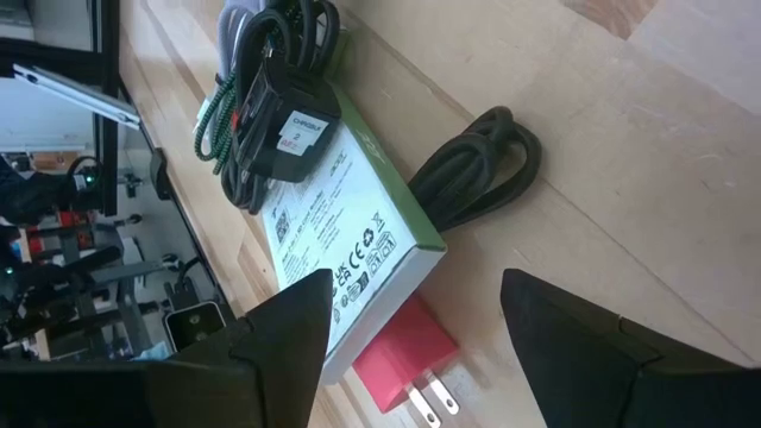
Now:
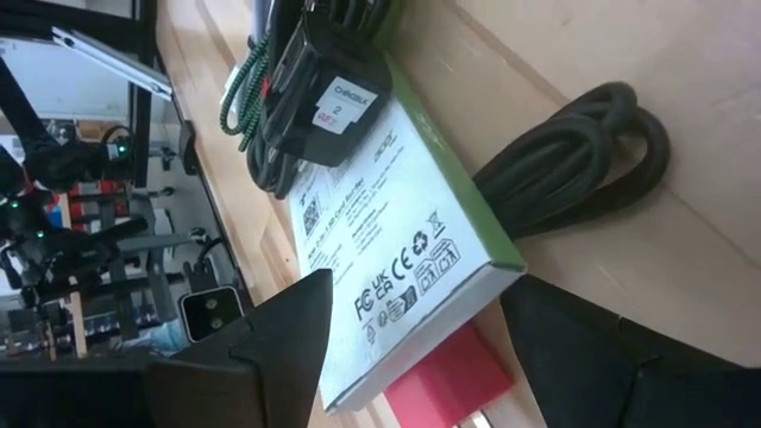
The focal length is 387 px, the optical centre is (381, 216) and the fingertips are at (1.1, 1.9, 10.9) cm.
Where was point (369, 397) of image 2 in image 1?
[340, 372]
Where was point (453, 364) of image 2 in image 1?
[406, 331]
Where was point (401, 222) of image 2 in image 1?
[353, 223]
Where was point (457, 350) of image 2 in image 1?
[407, 318]
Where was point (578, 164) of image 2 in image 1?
[476, 169]
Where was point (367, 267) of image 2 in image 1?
[330, 262]
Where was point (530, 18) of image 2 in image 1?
[443, 56]
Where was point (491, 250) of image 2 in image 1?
[418, 236]
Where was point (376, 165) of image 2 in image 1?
[332, 179]
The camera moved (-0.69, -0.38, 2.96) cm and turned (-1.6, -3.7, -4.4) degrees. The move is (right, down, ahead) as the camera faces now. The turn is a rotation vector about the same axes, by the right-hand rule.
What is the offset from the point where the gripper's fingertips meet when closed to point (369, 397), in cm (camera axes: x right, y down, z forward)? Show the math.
In image 1: (340, 372)
Lens distortion: small
Without the rotation = (340, 372) rotated by (1.6, 3.7, 4.4) degrees = (354, 356)
Parallax in y = 356 - 397 = -41 px
Pixels from centre = 356 - 216 = 140 px
Depth = (focal length * move down - pixels from centre * move ahead) / parallax = (387 * (-0.38) - 140 * 2.96) / (-41) = (-147.06 - 414.4) / (-41) = -561.46 / (-41) = 13.7 cm
Right of the camera = (x - centre x) * depth / focal length = (369 - 381) * 13.7 / 387 = -0.4 cm
Down from the camera = (y - centre y) * depth / focal length = (397 - 216) * 13.7 / 387 = 6.4 cm
Offset = (right, down, depth) - fingertips = (-0.4, 6.4, 13.7) - (1.1, 1.9, 10.9) = (-1.5, 4.5, 2.8) cm
Between the fingers? no
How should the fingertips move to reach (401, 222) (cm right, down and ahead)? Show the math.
In image 1: (353, 223)
Lens distortion: small
Without the rotation = (353, 223) rotated by (1.6, 3.7, 4.4) degrees = (378, 211)
Parallax in x = 378 - 401 = -23 px
Pixels from centre = 378 - 381 = -3 px
Depth = (focal length * move right - pixels from centre * move ahead) / parallax = (387 * (-0.69) - (-3) * 2.96) / (-23) = (-267.03 - (-8.88)) / (-23) = -258.15 / (-23) = 11.2 cm
Right of the camera = (x - centre x) * depth / focal length = (401 - 381) * 11.2 / 387 = 0.6 cm
Down from the camera = (y - centre y) * depth / focal length = (222 - 216) * 11.2 / 387 = 0.2 cm
Offset = (right, down, depth) - fingertips = (0.6, 0.2, 11.2) - (1.1, 1.9, 10.9) = (-0.5, -1.7, 0.3) cm
Between the fingers? maybe
